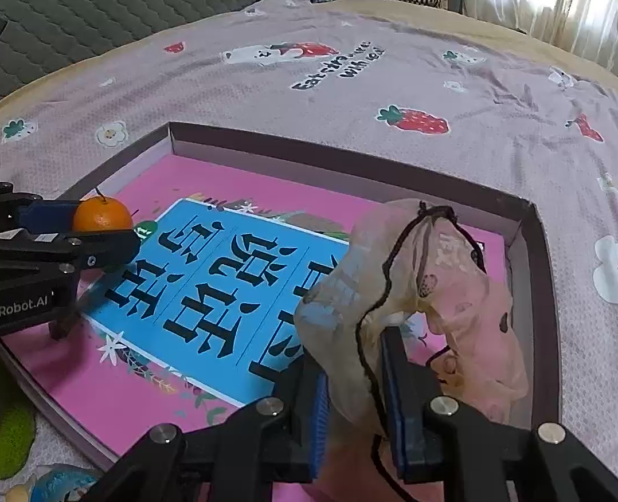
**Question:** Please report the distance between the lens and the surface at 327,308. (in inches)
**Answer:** Maybe 4.3 inches.

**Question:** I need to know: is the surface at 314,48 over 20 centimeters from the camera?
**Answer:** Yep

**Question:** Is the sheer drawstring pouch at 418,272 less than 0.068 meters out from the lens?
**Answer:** Nope

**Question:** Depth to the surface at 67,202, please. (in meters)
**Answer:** I'd estimate 0.168 meters.

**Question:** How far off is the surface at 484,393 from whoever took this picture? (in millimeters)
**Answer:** The camera is 97 millimeters from the surface at 484,393.

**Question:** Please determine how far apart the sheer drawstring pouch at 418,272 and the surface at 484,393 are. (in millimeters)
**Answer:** They're about 46 millimeters apart.

